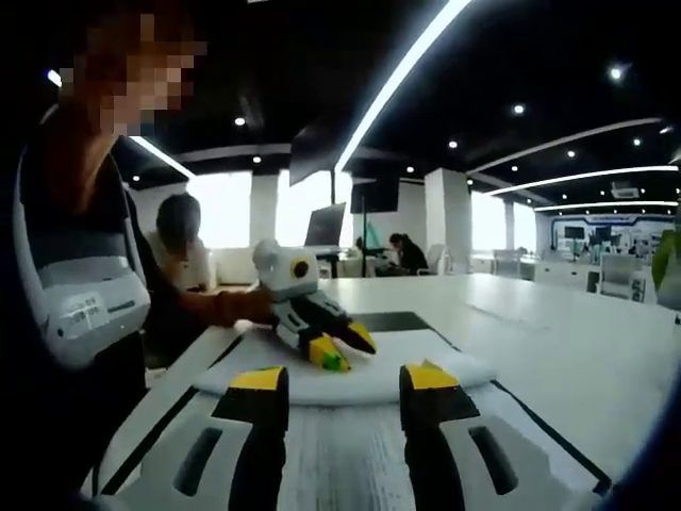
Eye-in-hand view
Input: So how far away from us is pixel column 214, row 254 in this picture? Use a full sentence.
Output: Along the camera's viewing axis, pixel column 214, row 254 is 437 cm out.
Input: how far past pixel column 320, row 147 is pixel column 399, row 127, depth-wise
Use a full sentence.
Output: The extra depth of pixel column 399, row 127 over pixel column 320, row 147 is 208 cm.
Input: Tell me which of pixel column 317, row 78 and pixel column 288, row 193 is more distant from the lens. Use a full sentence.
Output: Measured from the camera, the farther of pixel column 317, row 78 and pixel column 288, row 193 is pixel column 288, row 193.
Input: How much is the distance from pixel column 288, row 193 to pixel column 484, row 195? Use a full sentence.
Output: The 3D distance between pixel column 288, row 193 and pixel column 484, row 195 comes to 472 cm.
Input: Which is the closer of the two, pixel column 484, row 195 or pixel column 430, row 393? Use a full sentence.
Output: In the depth comparison of pixel column 484, row 195 and pixel column 430, row 393, the closer one is pixel column 430, row 393.
